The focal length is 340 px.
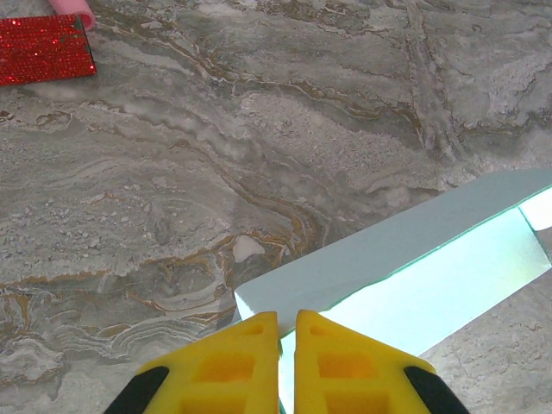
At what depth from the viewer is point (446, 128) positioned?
0.321 m

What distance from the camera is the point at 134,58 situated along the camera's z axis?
0.266 m

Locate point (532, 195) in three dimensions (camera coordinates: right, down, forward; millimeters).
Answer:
(108, -5, 143)

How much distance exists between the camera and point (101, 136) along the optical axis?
0.237 meters

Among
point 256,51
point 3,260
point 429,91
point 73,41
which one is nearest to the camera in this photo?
point 3,260

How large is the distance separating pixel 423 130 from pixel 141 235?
0.257 m

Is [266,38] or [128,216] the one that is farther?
[266,38]

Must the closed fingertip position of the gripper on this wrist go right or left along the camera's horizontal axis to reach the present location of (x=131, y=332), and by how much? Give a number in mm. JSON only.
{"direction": "left", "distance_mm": 90}

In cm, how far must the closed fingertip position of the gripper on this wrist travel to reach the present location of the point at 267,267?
14.2

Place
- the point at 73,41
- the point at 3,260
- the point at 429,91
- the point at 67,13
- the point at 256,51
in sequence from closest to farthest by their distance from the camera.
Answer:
the point at 3,260 → the point at 73,41 → the point at 67,13 → the point at 256,51 → the point at 429,91

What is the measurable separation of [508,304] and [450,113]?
0.594ft

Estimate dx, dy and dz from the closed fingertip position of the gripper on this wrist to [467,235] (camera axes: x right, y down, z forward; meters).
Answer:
(0.082, -0.022, 0.056)

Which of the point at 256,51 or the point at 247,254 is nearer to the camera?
the point at 247,254

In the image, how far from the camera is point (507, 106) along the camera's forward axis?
13.88 inches

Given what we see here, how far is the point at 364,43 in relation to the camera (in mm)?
334

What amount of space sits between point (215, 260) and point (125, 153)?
99mm

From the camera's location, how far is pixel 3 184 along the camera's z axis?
212 mm

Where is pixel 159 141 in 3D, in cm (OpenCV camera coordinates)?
(-8.8, -4.8, 24.7)

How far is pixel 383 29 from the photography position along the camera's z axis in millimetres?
348

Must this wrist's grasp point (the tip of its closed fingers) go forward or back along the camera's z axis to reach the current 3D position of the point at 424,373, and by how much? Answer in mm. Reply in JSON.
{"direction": "back", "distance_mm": 33}

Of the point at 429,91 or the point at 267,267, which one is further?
the point at 429,91

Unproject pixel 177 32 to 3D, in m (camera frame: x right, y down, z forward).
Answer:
(-0.087, -0.148, 0.284)

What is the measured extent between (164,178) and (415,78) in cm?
26.0

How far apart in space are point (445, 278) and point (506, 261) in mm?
35

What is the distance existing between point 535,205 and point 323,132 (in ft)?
0.543

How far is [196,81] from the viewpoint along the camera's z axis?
27.2 centimetres

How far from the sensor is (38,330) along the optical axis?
0.622 ft
